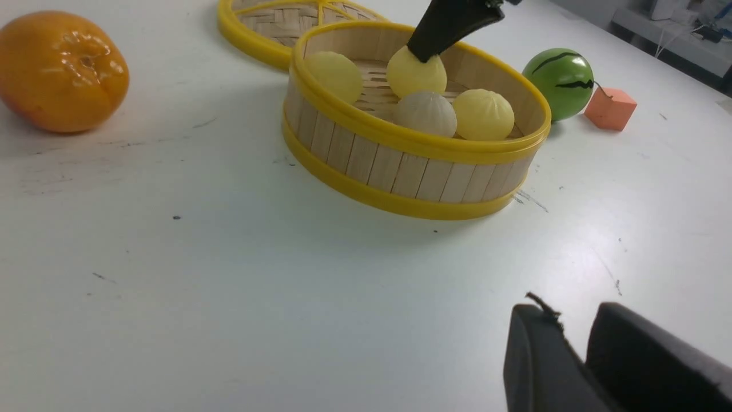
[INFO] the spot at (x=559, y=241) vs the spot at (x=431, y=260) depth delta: 54mm
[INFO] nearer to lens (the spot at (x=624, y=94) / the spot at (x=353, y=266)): the spot at (x=353, y=266)
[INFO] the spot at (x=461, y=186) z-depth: 375mm
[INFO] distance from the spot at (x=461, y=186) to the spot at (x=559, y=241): 99mm
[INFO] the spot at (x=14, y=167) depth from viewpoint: 328mm
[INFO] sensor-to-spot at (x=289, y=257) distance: 325mm
